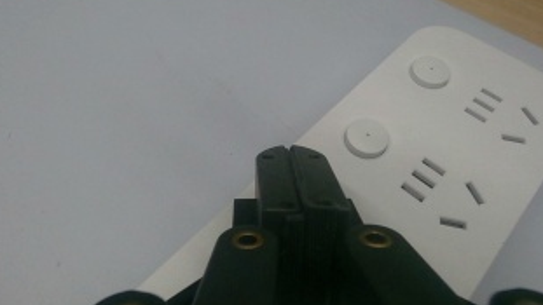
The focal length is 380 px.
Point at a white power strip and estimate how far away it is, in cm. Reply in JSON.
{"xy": [442, 138], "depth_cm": 13.1}
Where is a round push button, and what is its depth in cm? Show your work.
Position in the image: (365, 135)
Opposite edges: (344, 138), (388, 138)
Size in pixels = 388 − 344 = 44 px
Actual size ≈ 1.5 cm
Distance = focal length × actual size / size in pixels = 380 × 1.5 / 44 = 13.0 cm
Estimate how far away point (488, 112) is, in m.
0.14
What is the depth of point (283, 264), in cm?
7.6
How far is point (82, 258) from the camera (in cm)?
13.9
